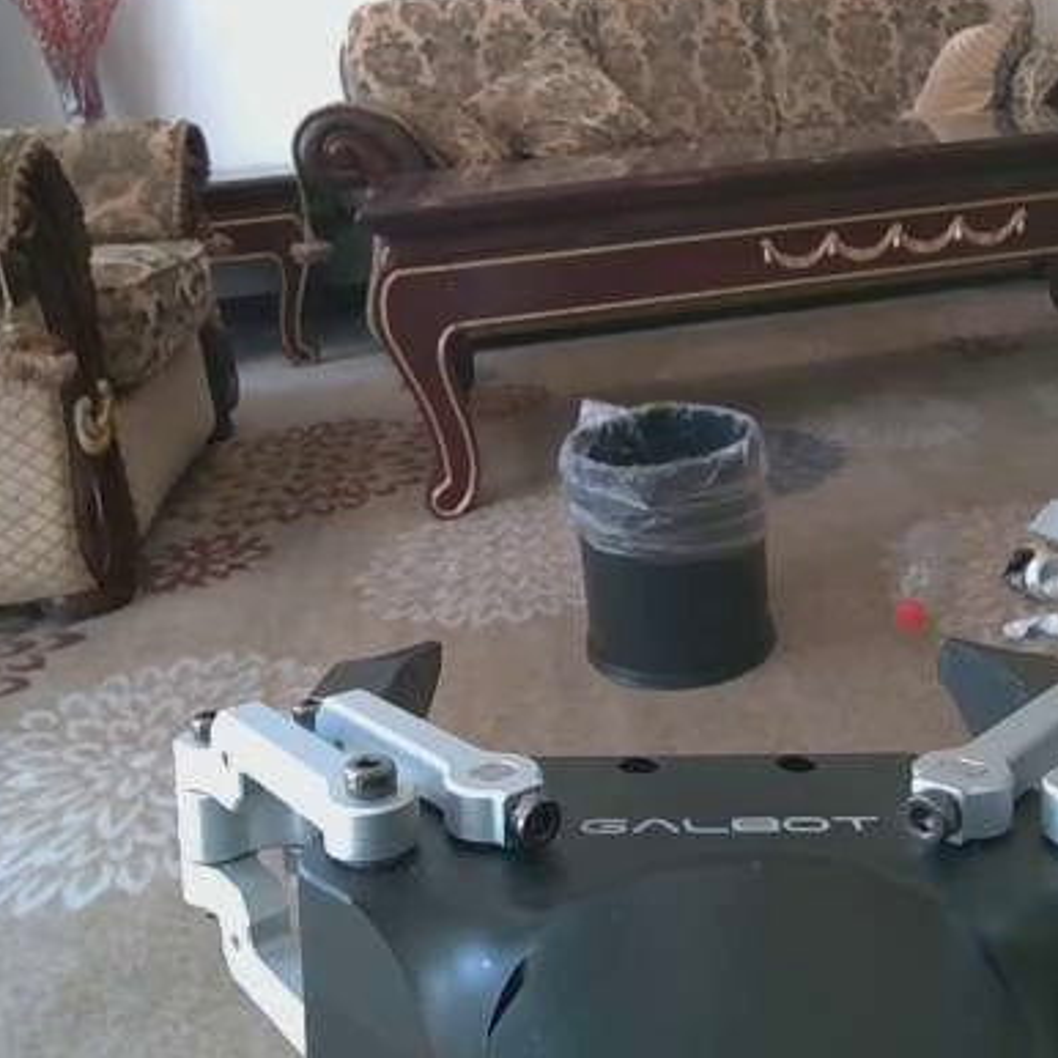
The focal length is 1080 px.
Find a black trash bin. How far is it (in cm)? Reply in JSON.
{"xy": [667, 481], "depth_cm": 112.3}
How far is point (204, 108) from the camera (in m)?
3.437
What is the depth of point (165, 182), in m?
2.094
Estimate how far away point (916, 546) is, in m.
1.488
